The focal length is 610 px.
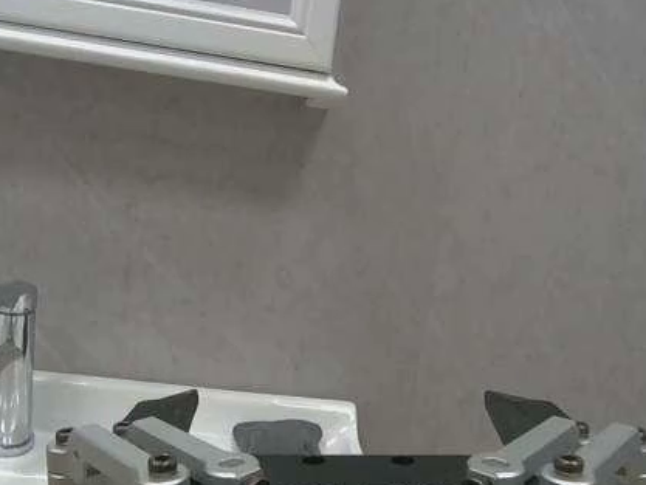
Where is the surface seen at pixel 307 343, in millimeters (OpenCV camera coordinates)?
(-21, 129, 771)

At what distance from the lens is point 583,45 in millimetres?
767

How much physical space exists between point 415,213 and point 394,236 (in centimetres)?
4.0

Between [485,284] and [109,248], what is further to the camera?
[485,284]

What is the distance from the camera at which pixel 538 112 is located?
30.34 inches

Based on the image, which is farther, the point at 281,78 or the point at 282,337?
the point at 282,337

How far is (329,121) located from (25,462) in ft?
1.705

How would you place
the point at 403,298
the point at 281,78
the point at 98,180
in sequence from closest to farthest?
the point at 281,78 → the point at 98,180 → the point at 403,298

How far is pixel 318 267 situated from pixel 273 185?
116 millimetres

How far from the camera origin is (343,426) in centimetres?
74.1

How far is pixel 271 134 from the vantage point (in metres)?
0.729

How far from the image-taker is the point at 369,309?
777mm

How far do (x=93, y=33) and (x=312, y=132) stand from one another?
0.871 ft

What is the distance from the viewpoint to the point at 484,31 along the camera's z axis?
0.748 m

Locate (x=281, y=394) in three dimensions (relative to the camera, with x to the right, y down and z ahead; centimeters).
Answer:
(-5.5, 19.6, 77.5)

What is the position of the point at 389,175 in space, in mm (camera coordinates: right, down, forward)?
(81, -82, 756)

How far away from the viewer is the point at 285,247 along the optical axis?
0.750m

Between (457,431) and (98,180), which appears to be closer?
(98,180)

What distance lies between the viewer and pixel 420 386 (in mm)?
801

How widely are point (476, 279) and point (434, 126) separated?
0.205 meters

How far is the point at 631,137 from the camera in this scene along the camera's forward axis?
0.791m

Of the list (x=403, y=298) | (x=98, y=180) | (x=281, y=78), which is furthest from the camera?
(x=403, y=298)

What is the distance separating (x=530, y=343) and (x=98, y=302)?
561mm
